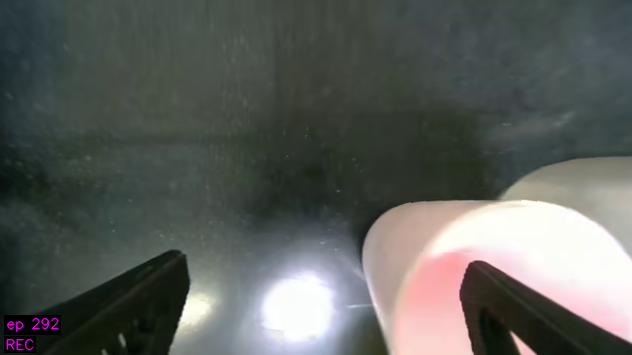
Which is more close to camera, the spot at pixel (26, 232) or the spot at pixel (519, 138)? spot at pixel (26, 232)
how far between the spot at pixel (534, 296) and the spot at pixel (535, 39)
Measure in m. 0.17
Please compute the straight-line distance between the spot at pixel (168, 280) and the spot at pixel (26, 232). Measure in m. 0.11
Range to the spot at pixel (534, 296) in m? 0.07
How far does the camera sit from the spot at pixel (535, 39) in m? 0.18
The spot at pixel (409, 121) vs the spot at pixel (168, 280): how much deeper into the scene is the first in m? 0.09
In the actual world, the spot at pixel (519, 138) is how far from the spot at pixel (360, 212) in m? 0.10
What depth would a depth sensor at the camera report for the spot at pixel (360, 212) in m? 0.17
